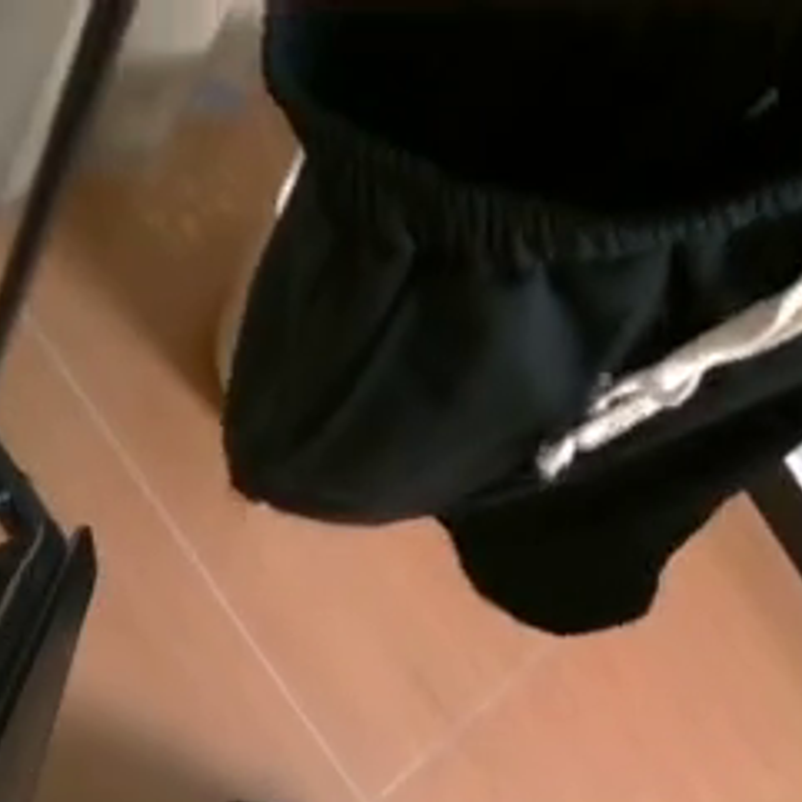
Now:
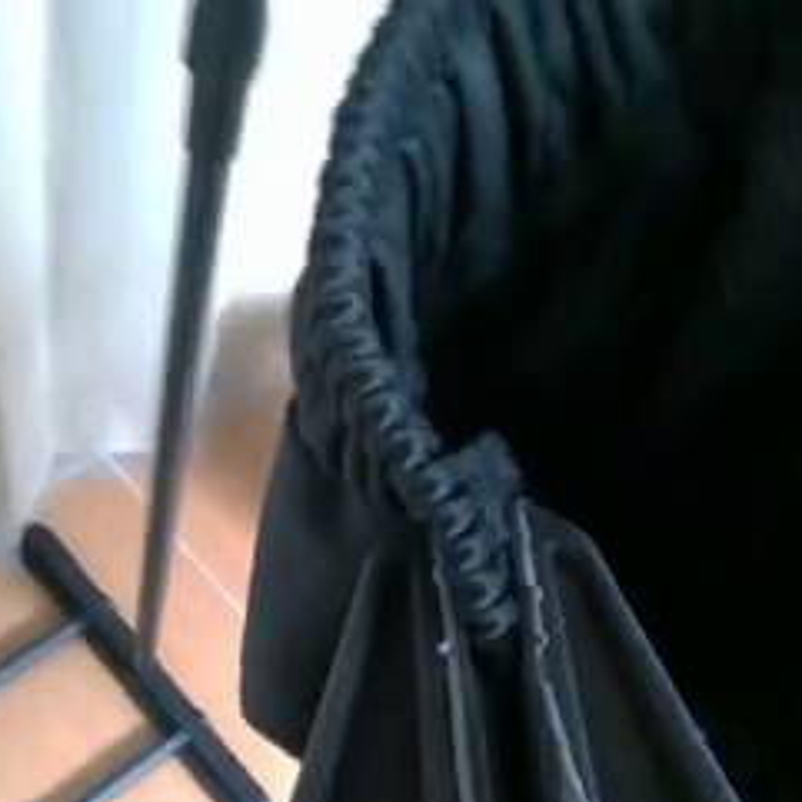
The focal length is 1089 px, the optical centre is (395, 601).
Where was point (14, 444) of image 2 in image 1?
out of view
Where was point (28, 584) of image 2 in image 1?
out of view
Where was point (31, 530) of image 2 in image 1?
out of view
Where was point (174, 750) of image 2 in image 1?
out of view
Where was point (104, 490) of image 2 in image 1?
out of view
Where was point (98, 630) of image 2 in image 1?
out of view
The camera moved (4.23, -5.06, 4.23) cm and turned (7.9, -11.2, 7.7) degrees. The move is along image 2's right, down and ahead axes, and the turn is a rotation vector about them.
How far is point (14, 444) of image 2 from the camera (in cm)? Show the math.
Same point in image 1: out of view, so can't triangulate
Depth ≈ 101.4 cm
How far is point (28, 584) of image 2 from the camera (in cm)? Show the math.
Same point in image 1: out of view, so can't triangulate
Depth ≈ 117.4 cm
